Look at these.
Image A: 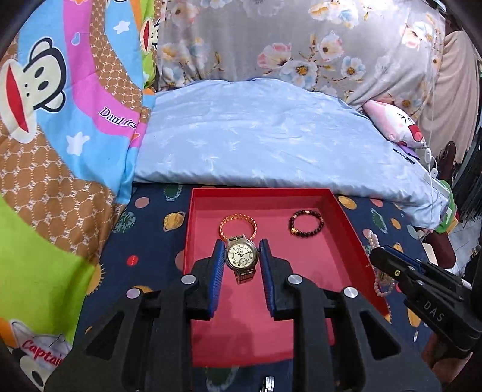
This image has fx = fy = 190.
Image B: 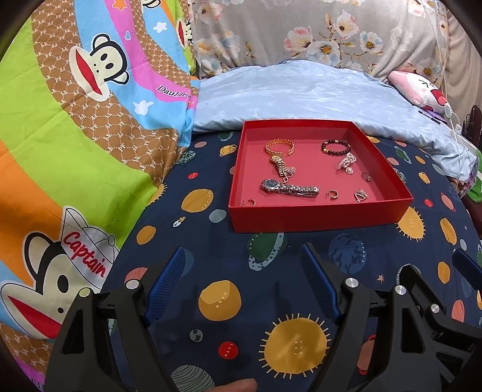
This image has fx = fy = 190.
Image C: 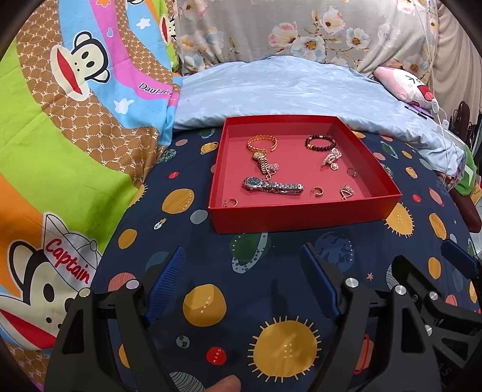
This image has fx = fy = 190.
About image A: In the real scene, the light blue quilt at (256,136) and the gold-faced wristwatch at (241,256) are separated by 16 inches, point to point.
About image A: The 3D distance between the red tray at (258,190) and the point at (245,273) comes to 8 inches.
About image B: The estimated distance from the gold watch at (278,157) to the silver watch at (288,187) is 3 inches.
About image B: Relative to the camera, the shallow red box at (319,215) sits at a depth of 8 inches.
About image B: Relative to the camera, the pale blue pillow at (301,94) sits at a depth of 21 inches.
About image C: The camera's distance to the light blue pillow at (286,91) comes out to 20 inches.
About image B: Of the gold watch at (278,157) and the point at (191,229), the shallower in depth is the point at (191,229).
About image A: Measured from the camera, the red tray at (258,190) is 12 inches away.
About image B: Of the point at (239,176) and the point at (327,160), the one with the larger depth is the point at (327,160).
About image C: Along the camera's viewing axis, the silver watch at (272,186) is 10 inches out.
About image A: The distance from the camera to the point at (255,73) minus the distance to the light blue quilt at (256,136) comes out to 16 inches.
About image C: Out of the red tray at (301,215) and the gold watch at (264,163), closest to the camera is the red tray.
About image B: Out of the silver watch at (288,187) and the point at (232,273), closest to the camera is the point at (232,273).
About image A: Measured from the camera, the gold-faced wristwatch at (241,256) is 5 inches away.
